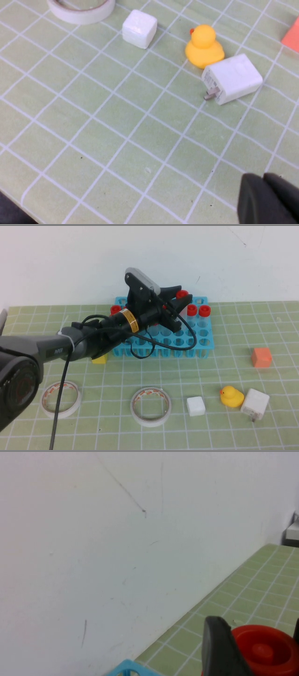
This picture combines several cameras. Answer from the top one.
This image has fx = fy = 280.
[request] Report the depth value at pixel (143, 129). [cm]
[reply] 33.2 centimeters
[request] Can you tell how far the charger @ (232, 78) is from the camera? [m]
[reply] 0.341 meters
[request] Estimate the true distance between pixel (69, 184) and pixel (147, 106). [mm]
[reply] 127 millimeters
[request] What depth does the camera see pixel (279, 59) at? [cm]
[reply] 40.1 centimeters
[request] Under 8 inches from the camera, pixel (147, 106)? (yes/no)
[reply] no
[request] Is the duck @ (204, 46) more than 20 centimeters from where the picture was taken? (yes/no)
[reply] yes
